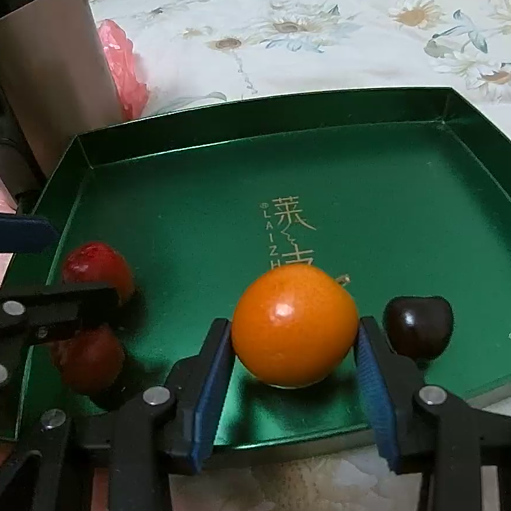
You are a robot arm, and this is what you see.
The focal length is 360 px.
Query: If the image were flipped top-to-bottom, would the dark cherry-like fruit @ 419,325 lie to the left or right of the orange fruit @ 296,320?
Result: Right.
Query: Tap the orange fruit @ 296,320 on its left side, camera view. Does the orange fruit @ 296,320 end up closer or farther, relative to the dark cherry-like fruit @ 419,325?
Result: Closer.
